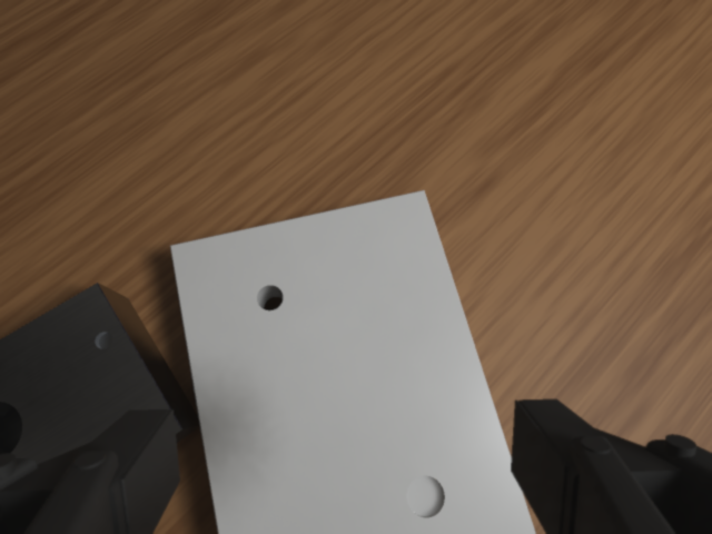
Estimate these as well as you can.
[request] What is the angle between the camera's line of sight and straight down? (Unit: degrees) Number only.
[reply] 16
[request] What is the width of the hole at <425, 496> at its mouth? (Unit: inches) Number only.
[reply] 0.7
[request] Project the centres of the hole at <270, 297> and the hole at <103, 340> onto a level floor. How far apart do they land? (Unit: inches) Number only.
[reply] 3.2
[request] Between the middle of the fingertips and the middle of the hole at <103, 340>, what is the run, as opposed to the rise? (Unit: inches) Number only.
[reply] 4.6
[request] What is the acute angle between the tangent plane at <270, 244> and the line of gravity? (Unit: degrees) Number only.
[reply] 90
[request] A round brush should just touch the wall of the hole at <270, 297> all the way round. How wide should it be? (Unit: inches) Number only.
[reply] 0.5
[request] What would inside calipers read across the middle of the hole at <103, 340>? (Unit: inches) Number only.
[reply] 0.3
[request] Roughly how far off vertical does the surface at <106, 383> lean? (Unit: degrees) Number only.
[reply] 90
